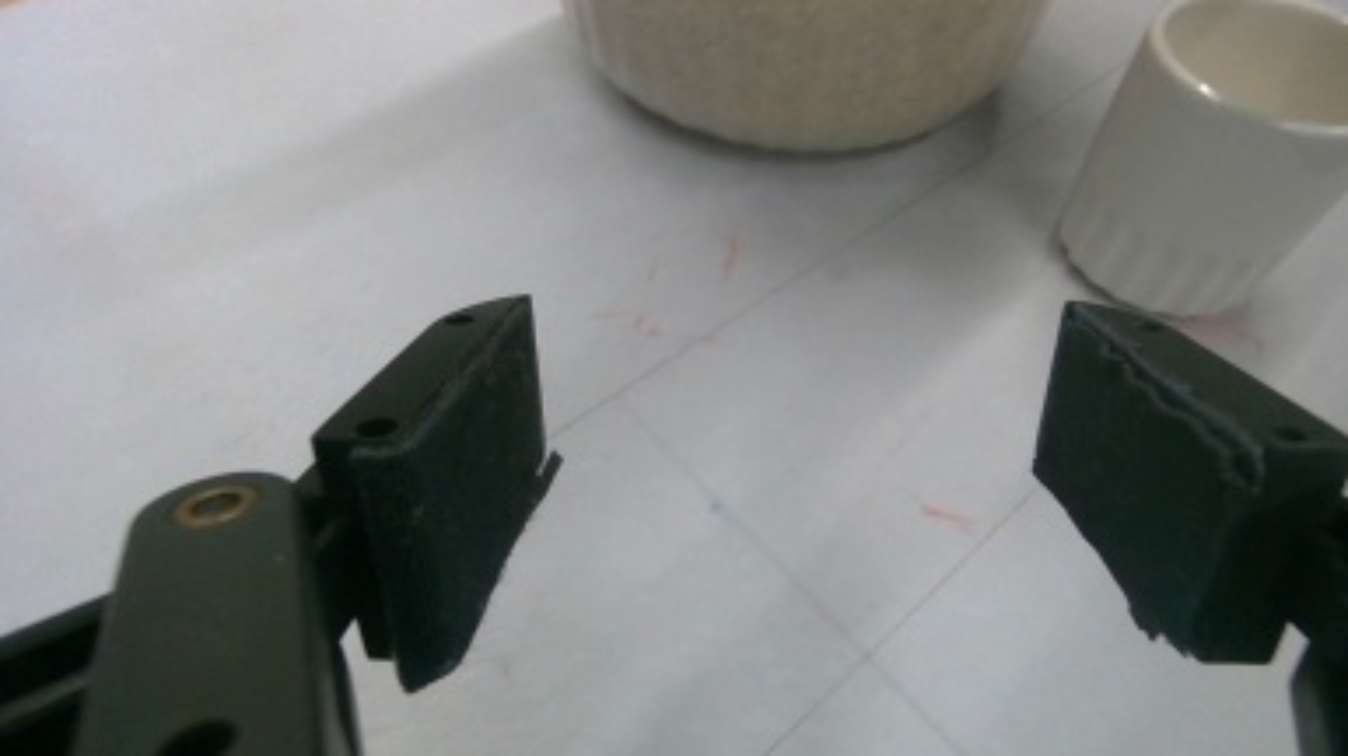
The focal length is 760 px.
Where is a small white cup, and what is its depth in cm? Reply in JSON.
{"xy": [1269, 155], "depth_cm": 17.3}
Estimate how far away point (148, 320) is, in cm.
21.1
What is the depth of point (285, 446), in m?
0.190
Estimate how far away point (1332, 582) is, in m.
0.071
